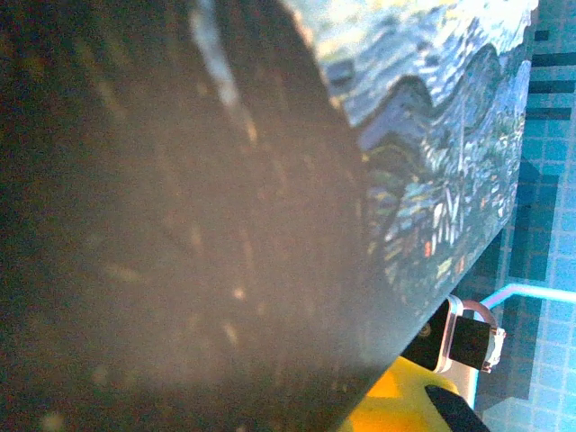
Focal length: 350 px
1. Along the camera's viewing axis, how much farther is the point at 436,155 than the point at 173,337?
~31 millimeters
2. dist the point at 173,337 to the point at 541,353?
~719 millimeters
3. Figure out whether the point at 560,27 or the point at 389,325 is nearer the camera.
the point at 389,325
4. From where the camera is, is the point at 541,353 the more distant one compared to the point at 418,245? (Y/N)
Y
5. How far does the camera sit from the point at 184,286?
~34 millimeters
